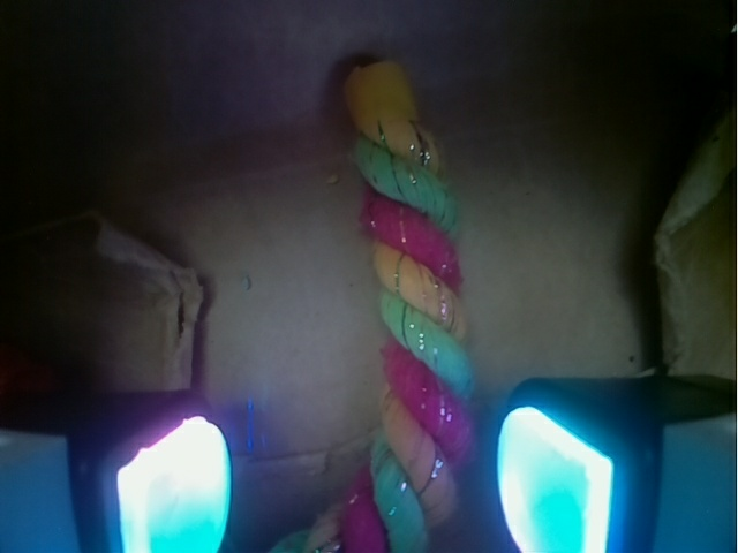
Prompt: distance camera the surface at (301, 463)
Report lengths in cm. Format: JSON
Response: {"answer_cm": 8}

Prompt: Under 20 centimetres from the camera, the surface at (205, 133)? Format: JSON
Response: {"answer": true}

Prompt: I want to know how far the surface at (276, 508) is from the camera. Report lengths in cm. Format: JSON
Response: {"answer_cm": 8}

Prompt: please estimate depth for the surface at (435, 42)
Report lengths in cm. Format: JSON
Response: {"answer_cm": 8}

